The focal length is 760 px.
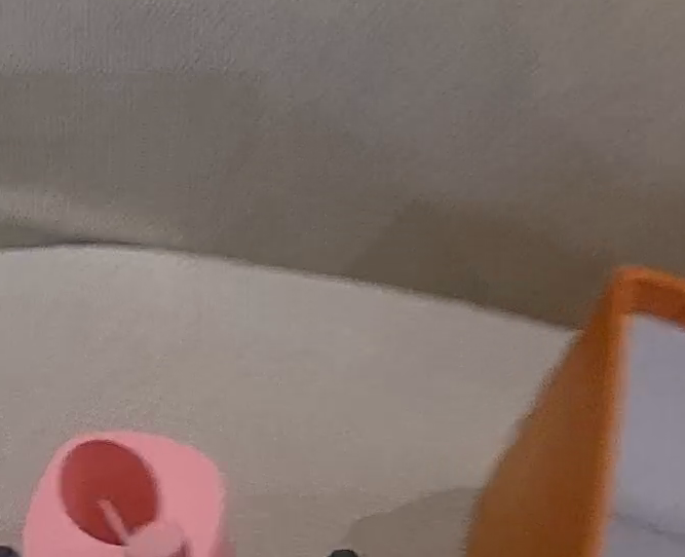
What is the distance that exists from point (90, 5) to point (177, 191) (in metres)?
0.094

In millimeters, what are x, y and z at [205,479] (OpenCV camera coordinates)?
(-35, 51, 192)

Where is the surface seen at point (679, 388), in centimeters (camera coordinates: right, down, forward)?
(10.0, 2.9, 21.2)

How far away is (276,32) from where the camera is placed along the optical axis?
12.17 inches

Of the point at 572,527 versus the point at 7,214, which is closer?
the point at 572,527

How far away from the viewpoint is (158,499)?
0.188 m

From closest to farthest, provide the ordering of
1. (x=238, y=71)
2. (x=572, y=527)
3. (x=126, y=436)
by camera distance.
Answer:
(x=572, y=527), (x=126, y=436), (x=238, y=71)

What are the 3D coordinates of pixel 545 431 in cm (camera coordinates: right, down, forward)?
(5.9, 4.2, 21.5)

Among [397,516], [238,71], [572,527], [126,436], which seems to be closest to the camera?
[572,527]

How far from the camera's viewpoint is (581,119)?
0.310m

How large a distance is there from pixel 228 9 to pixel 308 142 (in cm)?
6.6

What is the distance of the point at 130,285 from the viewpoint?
341 millimetres

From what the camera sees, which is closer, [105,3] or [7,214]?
[105,3]

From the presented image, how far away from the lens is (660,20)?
287 mm

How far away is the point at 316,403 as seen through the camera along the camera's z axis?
0.992 feet

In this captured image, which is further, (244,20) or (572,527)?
(244,20)

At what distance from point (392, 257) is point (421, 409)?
0.076 m

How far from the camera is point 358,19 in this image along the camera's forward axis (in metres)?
0.303

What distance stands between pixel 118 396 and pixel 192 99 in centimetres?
13.1

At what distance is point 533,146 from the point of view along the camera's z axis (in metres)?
0.318

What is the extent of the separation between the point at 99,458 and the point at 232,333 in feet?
0.434

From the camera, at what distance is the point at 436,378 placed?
12.55 inches

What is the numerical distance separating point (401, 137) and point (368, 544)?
0.541 ft
